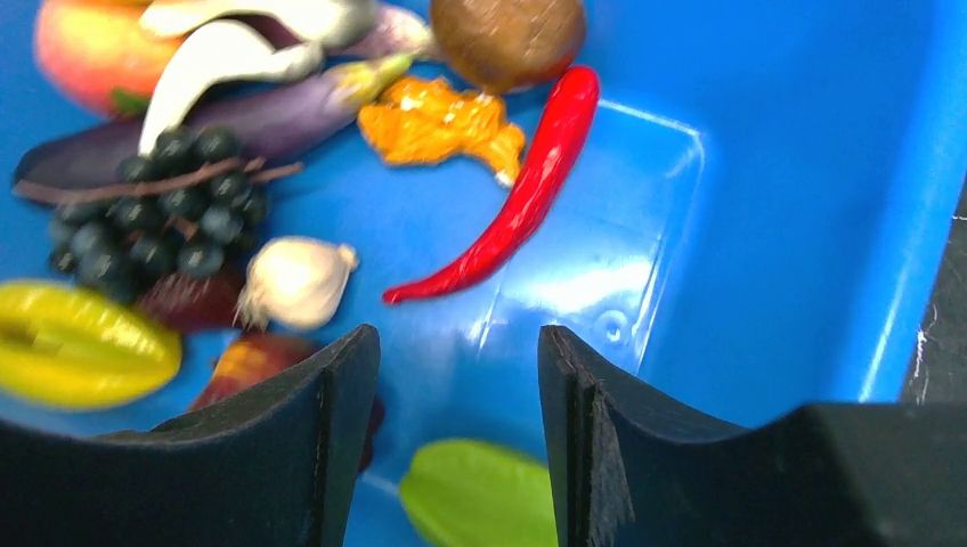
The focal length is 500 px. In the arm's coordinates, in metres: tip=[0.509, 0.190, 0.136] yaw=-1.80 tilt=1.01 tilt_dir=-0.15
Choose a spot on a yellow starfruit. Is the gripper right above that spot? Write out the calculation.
Yellow starfruit: at (80, 343)
Where the gripper would land: (488, 338)
Offset right in the picture ≈ -0.193 m
Offset up in the picture ≈ -0.003 m
Picture right, in the arm's axes = (cos(yaw), sin(yaw)) = (cos(-1.80), sin(-1.80)) = (-0.227, -0.974)
Picture up, in the arm's axes = (-sin(yaw), cos(yaw)) = (0.974, -0.227)
Move = offset right × picture right + offset up × picture up = -0.193 × (-0.227, -0.974) + (-0.003) × (0.974, -0.227) = (0.041, 0.189) m
New position = tip + move = (0.509, 0.190) + (0.041, 0.189) = (0.550, 0.379) m
Length of the move = √(0.041² + 0.189²) = 0.193 m
Lined up (within 0.02 m)? 0.193 ≥ 0.02, so no
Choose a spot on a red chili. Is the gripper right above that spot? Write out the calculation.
Red chili: at (519, 194)
Where the gripper would land: (488, 338)
Offset right in the picture ≈ 0.017 m
Offset up in the picture ≈ 0.072 m
Picture right, in the arm's axes = (cos(yaw), sin(yaw)) = (cos(-1.80), sin(-1.80)) = (-0.227, -0.974)
Picture up, in the arm's axes = (-sin(yaw), cos(yaw)) = (0.974, -0.227)
Move = offset right × picture right + offset up × picture up = 0.017 × (-0.227, -0.974) + 0.072 × (0.974, -0.227) = (0.066, -0.033) m
New position = tip + move = (0.509, 0.190) + (0.066, -0.033) = (0.575, 0.157) m
Length of the move = √(0.066² + (-0.033)²) = 0.074 m
Lined up (within 0.02 m)? 0.074 ≥ 0.02, so no
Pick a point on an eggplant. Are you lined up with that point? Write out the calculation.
Eggplant: at (228, 120)
Where the gripper would land: (488, 338)
Offset right in the picture ≈ -0.122 m
Offset up in the picture ≈ 0.104 m
Picture right, in the arm's axes = (cos(yaw), sin(yaw)) = (cos(-1.80), sin(-1.80)) = (-0.227, -0.974)
Picture up, in the arm's axes = (-sin(yaw), cos(yaw)) = (0.974, -0.227)
Move = offset right × picture right + offset up × picture up = -0.122 × (-0.227, -0.974) + 0.104 × (0.974, -0.227) = (0.129, 0.095) m
New position = tip + move = (0.509, 0.190) + (0.129, 0.095) = (0.638, 0.285) m
Length of the move = √(0.129² + 0.095²) = 0.160 m
Lined up (within 0.02 m)? 0.160 ≥ 0.02, so no
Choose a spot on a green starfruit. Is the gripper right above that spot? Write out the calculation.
Green starfruit: at (479, 496)
Where the gripper would land: (488, 338)
Offset right in the picture ≈ -0.001 m
Offset up in the picture ≈ -0.069 m
Picture right, in the arm's axes = (cos(yaw), sin(yaw)) = (cos(-1.80), sin(-1.80)) = (-0.227, -0.974)
Picture up, in the arm's axes = (-sin(yaw), cos(yaw)) = (0.974, -0.227)
Move = offset right × picture right + offset up × picture up = -0.001 × (-0.227, -0.974) + (-0.069) × (0.974, -0.227) = (-0.067, 0.017) m
New position = tip + move = (0.509, 0.190) + (-0.067, 0.017) = (0.442, 0.207) m
Length of the move = √((-0.067)² + 0.017²) = 0.069 m
Lined up (within 0.02 m)? 0.069 ≥ 0.02, so no
